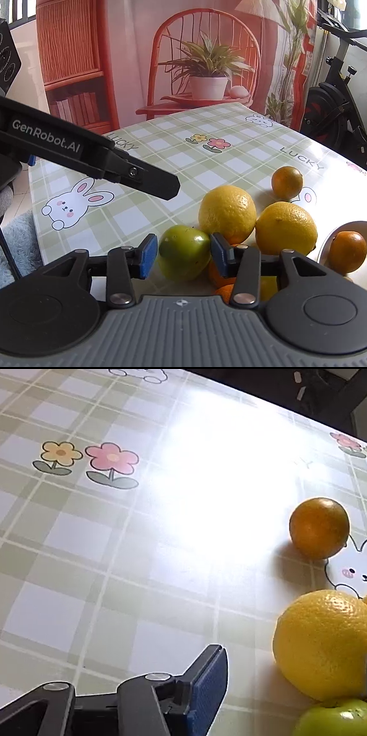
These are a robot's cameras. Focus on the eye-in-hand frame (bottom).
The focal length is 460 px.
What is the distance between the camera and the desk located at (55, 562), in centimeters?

Its depth is about 25.6 centimeters.

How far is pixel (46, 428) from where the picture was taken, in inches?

About 13.6 inches.

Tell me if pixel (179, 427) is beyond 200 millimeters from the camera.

Yes.

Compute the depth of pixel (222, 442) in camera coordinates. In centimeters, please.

Its depth is about 41.2 centimeters.

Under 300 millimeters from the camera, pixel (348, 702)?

Yes.

